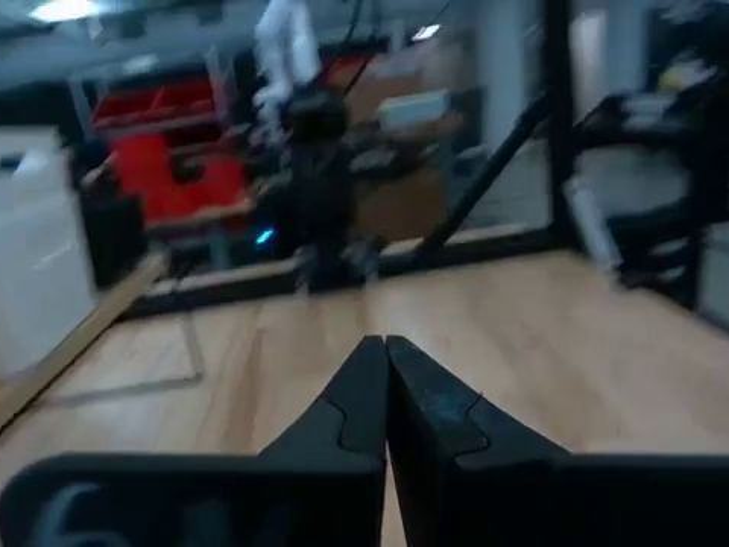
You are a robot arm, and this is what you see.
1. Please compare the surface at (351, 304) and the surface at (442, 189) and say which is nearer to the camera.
the surface at (351, 304)
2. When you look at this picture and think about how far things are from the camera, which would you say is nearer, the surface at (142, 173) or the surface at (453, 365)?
the surface at (453, 365)
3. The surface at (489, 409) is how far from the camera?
0.07 m
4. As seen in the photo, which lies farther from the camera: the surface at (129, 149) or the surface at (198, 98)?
the surface at (198, 98)
